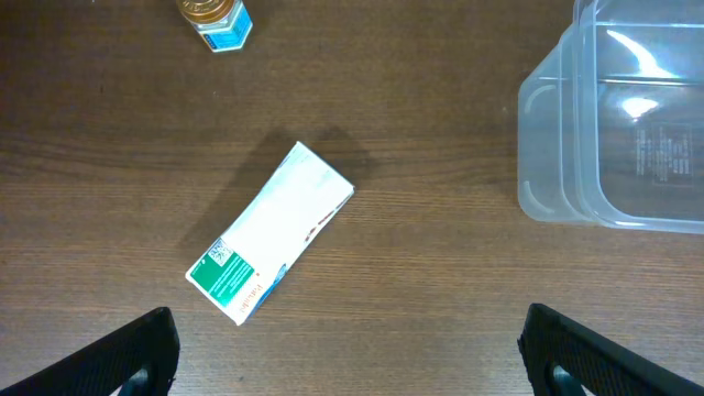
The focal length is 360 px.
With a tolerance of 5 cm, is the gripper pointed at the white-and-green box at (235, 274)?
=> nope
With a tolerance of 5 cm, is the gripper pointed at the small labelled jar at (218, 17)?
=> nope
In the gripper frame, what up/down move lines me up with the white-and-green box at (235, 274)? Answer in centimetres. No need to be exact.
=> down 7 cm
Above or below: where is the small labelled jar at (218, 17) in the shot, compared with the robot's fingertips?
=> above
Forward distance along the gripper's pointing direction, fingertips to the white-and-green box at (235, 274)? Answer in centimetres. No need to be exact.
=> 12 cm
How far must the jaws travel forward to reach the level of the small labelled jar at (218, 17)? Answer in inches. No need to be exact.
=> 8 in
